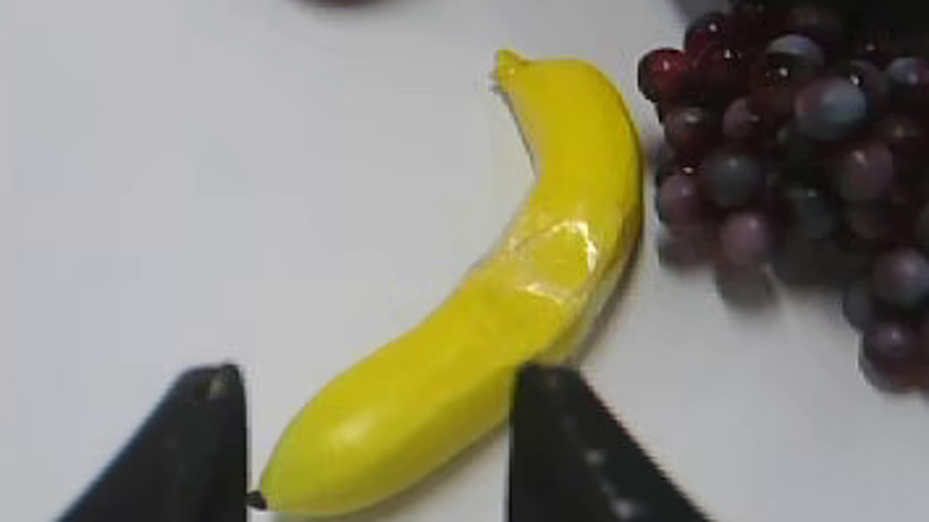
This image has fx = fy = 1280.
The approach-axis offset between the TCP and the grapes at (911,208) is 9.1 inches.
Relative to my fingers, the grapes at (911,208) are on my right.
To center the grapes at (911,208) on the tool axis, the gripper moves 6.0 inches right and 3.1 inches down.
